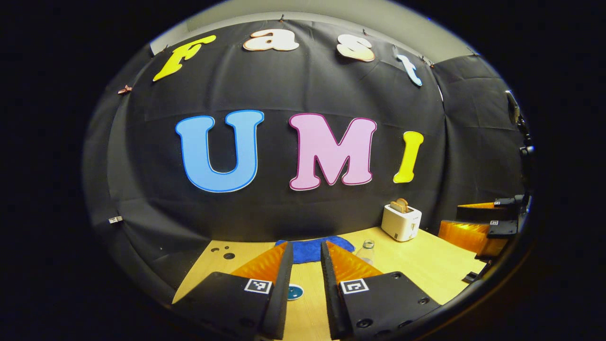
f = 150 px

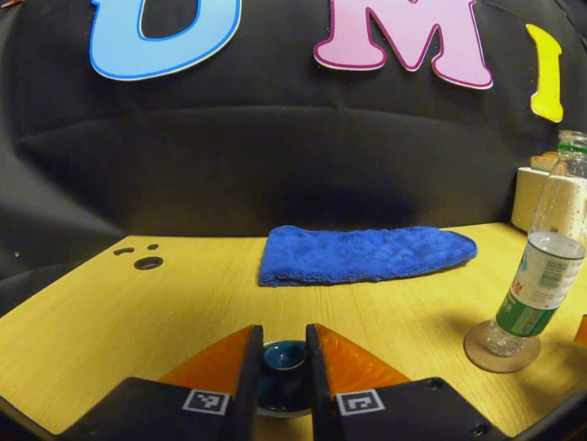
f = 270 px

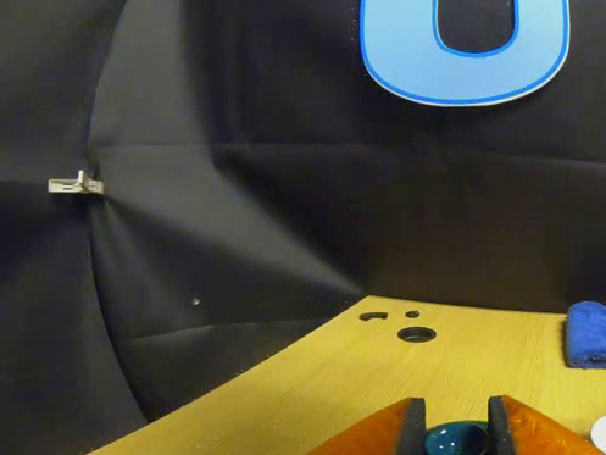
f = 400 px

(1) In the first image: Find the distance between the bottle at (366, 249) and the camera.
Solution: 32.5 cm.
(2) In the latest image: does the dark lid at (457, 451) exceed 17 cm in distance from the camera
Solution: Nope.
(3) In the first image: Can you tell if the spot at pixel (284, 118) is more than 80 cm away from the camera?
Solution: Nope.
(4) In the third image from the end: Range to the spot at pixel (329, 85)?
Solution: 50.7 cm.
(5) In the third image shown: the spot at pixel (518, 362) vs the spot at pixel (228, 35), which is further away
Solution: The spot at pixel (228, 35).
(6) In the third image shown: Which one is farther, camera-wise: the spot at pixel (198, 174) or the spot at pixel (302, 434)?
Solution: The spot at pixel (198, 174).
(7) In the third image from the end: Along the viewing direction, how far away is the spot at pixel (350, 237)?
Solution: 68.0 cm.
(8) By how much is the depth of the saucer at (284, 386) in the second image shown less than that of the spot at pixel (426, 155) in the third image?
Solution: 40.0 cm.
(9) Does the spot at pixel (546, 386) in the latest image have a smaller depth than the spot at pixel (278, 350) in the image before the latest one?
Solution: Nope.
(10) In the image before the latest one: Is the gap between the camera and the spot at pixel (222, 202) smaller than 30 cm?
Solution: Nope.
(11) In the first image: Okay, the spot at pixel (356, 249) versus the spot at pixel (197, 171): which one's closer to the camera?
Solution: The spot at pixel (197, 171).
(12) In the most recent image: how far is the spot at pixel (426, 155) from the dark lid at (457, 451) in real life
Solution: 46.1 cm.
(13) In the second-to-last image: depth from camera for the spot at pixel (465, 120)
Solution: 36.4 cm.
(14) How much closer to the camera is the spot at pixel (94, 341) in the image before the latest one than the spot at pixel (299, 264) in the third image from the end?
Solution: 31.6 cm.
